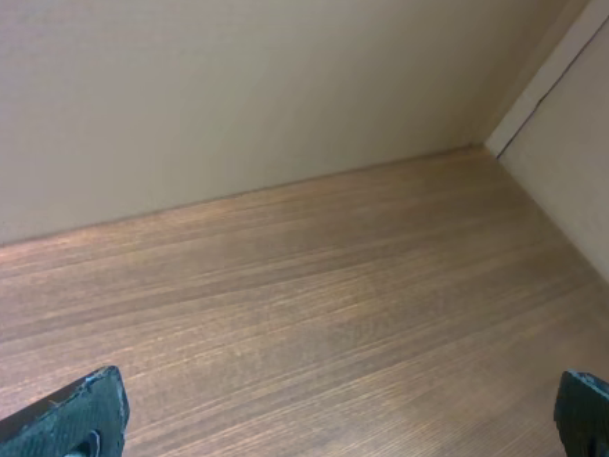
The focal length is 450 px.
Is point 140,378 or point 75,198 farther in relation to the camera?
point 75,198

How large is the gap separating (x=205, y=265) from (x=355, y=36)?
0.270 metres

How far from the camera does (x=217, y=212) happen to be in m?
0.520

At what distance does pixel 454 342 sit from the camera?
1.528 ft

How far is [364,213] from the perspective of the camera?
560mm

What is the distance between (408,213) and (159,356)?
337 millimetres

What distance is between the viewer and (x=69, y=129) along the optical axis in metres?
0.373

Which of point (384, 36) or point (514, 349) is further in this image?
point (514, 349)

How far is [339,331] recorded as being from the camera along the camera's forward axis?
1.483 ft

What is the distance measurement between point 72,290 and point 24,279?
0.043m

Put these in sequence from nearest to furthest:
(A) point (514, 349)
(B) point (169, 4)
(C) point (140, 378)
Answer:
1. (B) point (169, 4)
2. (C) point (140, 378)
3. (A) point (514, 349)

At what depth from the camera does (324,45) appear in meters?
0.412

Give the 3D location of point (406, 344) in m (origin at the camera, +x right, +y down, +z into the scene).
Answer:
(0.106, 0.120, 0.457)

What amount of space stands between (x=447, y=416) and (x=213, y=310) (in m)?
0.245

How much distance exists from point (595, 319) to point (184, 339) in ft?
1.574

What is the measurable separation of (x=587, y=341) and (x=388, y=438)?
0.932ft

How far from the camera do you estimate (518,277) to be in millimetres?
540

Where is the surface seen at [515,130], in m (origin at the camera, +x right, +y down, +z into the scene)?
(0.326, -0.151, 0.659)

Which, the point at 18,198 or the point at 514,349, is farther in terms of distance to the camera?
the point at 514,349

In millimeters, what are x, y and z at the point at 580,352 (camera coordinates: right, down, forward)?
(319, 144, 485)

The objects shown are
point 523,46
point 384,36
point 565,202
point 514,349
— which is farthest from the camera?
point 565,202

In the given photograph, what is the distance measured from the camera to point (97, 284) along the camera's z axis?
44.1 centimetres

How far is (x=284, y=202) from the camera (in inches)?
21.56
